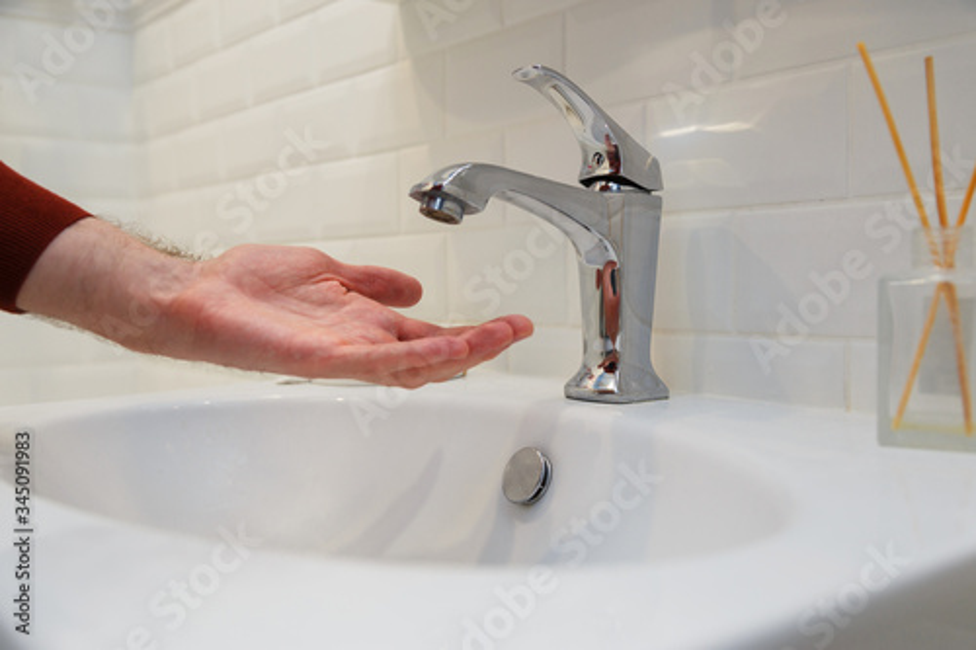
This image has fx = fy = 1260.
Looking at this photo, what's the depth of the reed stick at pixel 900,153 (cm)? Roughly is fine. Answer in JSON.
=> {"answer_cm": 53}
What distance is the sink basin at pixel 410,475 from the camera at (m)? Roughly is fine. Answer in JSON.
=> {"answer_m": 0.67}
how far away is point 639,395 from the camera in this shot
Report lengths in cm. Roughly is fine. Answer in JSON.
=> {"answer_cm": 64}
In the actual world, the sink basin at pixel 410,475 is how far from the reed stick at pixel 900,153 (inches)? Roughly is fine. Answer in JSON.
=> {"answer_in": 12}
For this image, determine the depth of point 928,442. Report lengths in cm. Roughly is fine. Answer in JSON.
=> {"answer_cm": 51}
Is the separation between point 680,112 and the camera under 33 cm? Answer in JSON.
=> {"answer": false}
